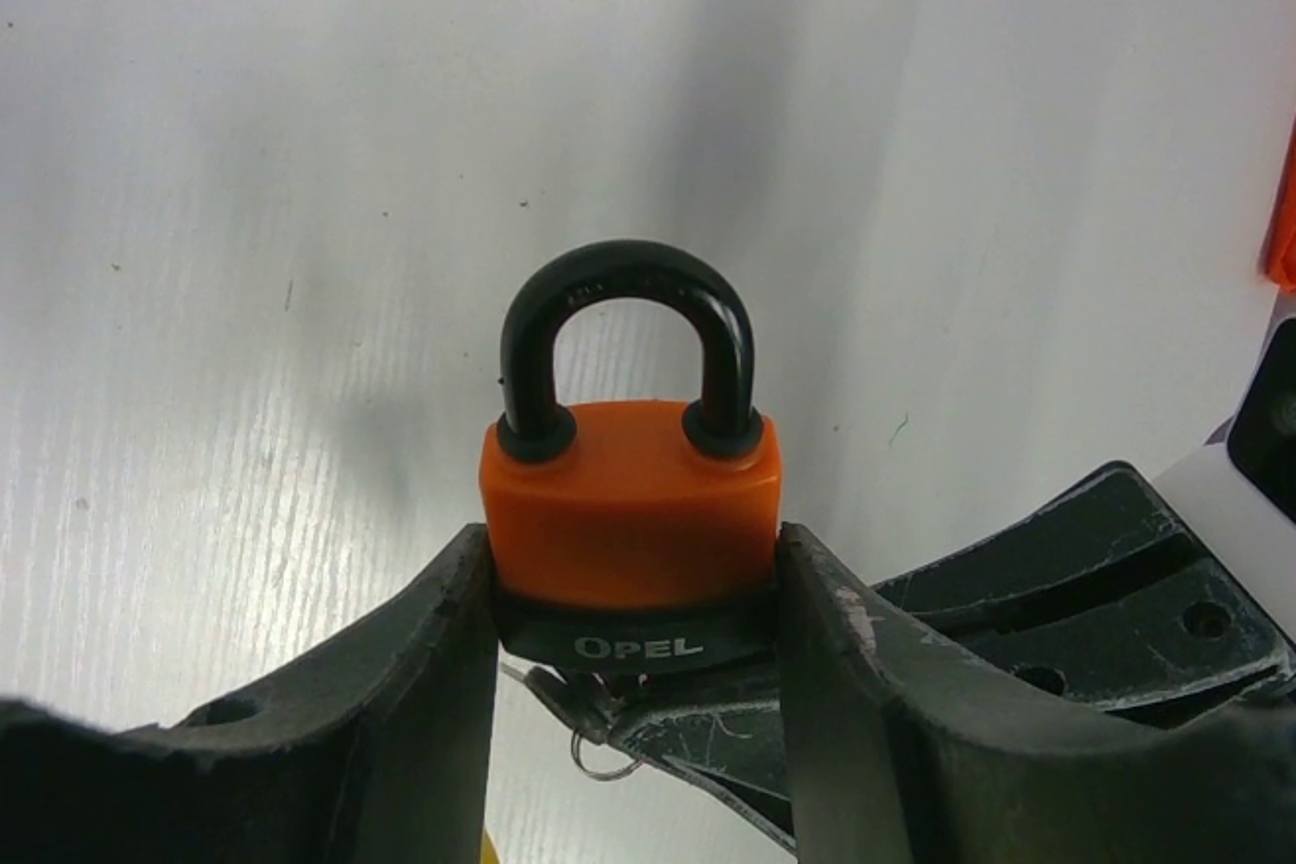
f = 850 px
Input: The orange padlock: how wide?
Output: 40 millimeters
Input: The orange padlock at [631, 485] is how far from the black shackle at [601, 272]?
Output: 30 millimeters
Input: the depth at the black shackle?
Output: 98 millimeters
